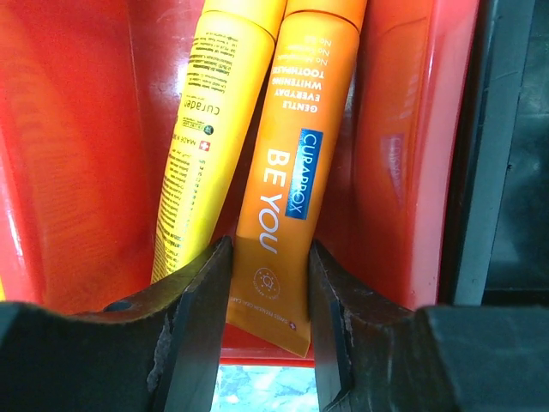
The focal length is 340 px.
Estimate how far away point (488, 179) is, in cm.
7.8
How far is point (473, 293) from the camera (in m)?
0.086
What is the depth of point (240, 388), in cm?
19.7
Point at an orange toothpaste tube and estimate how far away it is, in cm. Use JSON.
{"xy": [315, 55], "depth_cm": 11.2}
